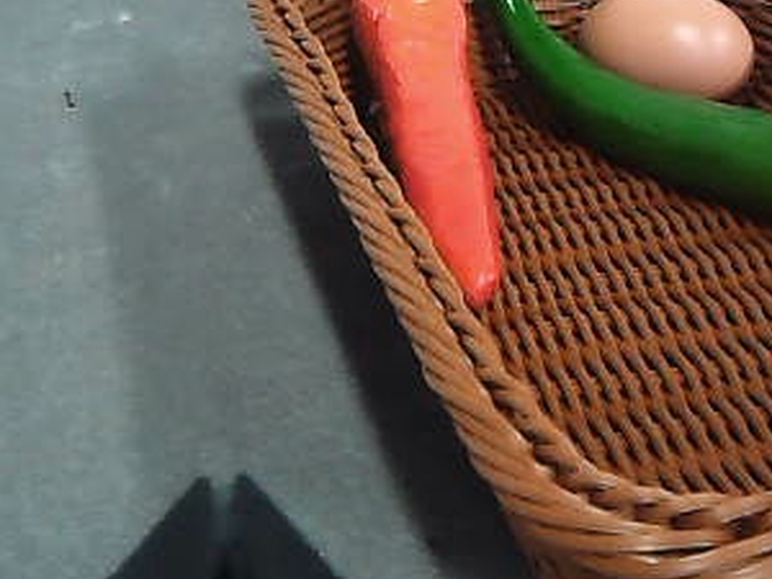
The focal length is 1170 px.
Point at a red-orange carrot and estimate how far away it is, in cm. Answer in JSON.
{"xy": [431, 111], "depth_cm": 35.7}
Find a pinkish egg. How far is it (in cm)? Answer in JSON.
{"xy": [667, 37], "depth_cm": 40.3}
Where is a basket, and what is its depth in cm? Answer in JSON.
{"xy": [721, 539], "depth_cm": 19.2}
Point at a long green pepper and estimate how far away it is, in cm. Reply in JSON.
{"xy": [696, 137], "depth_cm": 36.8}
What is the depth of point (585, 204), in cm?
37.8
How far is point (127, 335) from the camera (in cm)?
34.9
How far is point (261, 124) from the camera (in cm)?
45.9
